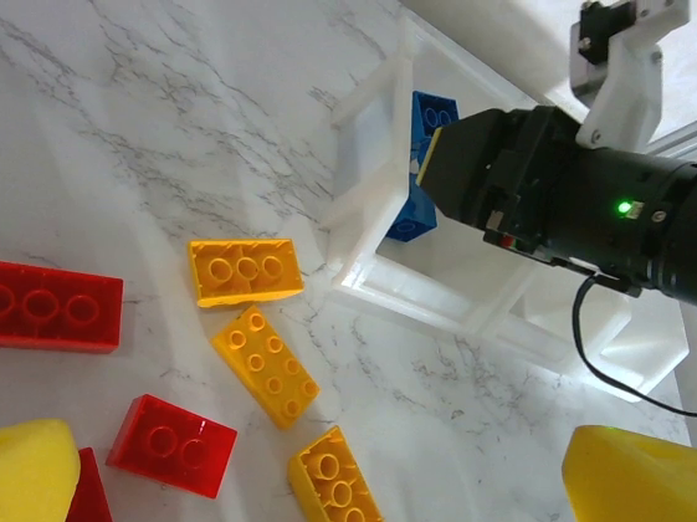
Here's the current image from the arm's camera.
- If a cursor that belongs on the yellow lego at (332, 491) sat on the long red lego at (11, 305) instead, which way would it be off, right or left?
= left
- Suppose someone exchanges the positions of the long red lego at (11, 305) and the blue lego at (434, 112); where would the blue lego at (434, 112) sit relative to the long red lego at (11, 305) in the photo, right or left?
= left
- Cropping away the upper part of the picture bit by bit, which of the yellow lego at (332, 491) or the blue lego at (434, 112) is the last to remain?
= the yellow lego
